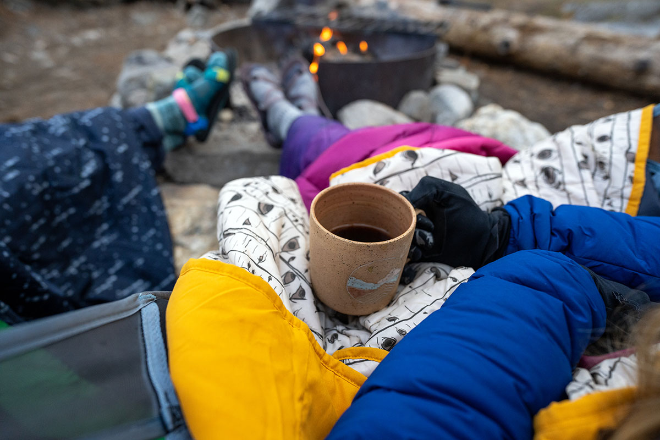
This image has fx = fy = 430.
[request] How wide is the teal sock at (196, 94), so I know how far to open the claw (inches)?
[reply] 3.2in.
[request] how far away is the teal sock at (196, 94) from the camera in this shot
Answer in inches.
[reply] 36.6in.
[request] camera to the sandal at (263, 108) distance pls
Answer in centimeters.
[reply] 93.9cm.
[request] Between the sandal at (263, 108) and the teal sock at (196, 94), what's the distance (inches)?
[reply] 5.7in.
